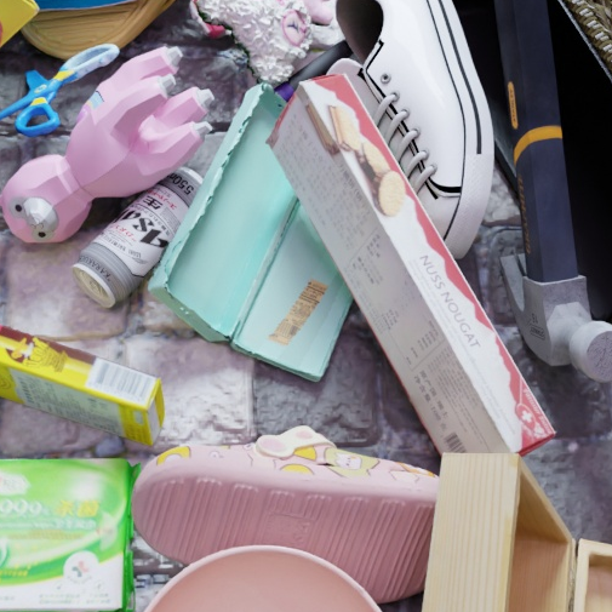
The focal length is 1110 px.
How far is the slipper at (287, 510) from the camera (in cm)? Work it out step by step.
Opposite edges: (134, 483), (430, 541)
True size parallel to the image plane ≈ 17.9 cm
Apparent size = √((430 - 134)² + (541 - 483)²) = 302 px
Distance = focal length · true size / apparent size = 1110 · 17.9 / 302 = 65.8 cm
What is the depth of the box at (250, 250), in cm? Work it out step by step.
Opposite edges: (282, 99), (173, 313)
True size parallel to the image plane ≈ 16.8 cm
Apparent size = √((282 - 173)² + (313 - 99)²) = 240 px
Distance = focal length · true size / apparent size = 1110 · 16.8 / 240 = 77.7 cm
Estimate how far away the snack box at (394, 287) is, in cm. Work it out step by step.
Opposite edges: (295, 91), (508, 453)
True size parallel to the image plane ≈ 27.1 cm
Apparent size = √((508 - 295)² + (453 - 91)²) = 420 px
Distance = focal length · true size / apparent size = 1110 · 27.1 / 420 = 71.6 cm
